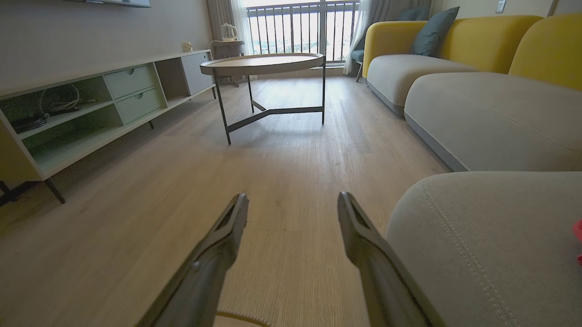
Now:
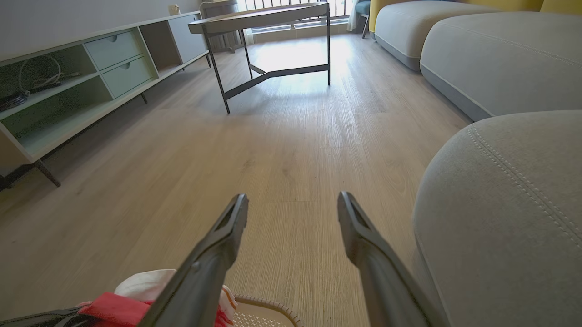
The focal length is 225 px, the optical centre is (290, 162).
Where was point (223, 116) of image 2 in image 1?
[224, 147]
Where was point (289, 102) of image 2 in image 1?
[286, 138]
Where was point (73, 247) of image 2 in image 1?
[75, 263]
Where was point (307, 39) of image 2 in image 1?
[306, 79]
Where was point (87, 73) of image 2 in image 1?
[103, 101]
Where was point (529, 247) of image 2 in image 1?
[446, 273]
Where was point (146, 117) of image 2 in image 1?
[151, 143]
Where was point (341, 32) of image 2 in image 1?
[337, 74]
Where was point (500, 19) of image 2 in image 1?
[469, 80]
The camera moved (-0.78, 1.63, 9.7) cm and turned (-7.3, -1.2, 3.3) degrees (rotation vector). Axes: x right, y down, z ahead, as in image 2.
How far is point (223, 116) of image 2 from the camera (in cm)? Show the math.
Same point in image 1: (224, 147)
Lens distortion: small
Without the rotation = (224, 147) rotated by (7.3, 1.2, -3.3) degrees = (227, 122)
Parallax in y = 122 − 116 = 6 px, too small to triangulate
Depth by eye ≈ 130.9 cm
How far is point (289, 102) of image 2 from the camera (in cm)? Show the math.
Same point in image 1: (286, 138)
Lens distortion: small
Without the rotation = (286, 138) rotated by (7.3, 1.2, -3.3) degrees = (288, 109)
Parallax in y = 109 − 102 = 7 px, too small to triangulate
Depth by eye ≈ 133.0 cm
